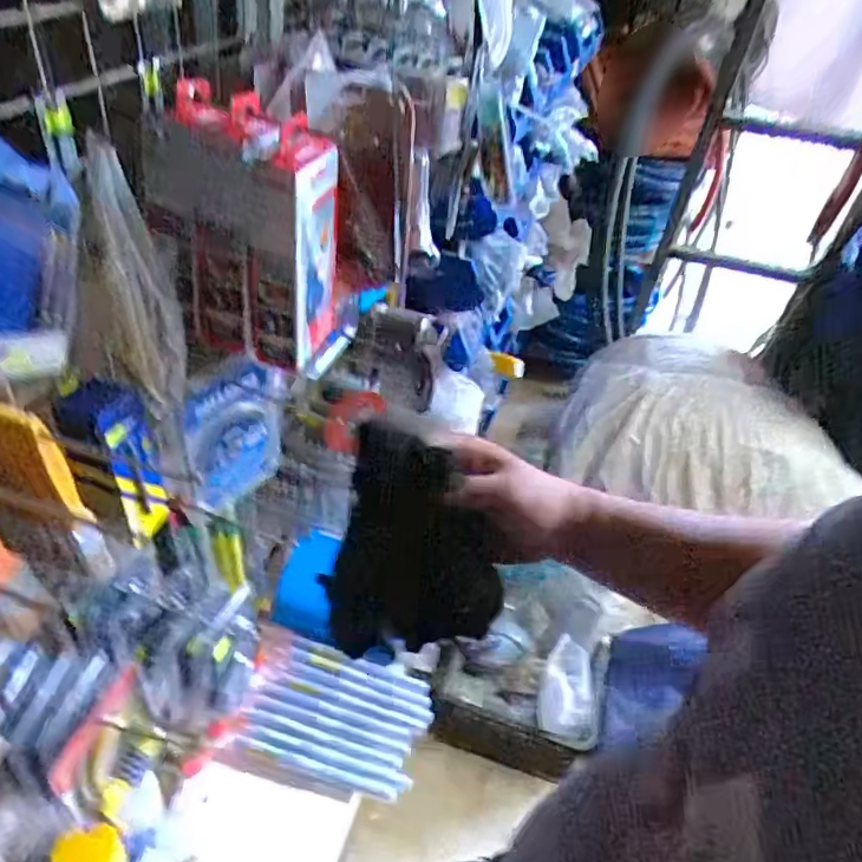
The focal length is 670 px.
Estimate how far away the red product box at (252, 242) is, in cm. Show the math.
Endpoints: (251, 91), (251, 355)
Real span ~ 23.9 cm
Span in pixels = 355 - 91 = 264 px
Distance = focal length * real span / span in pixels = 670 * 23.9 / 264 = 60.7 cm
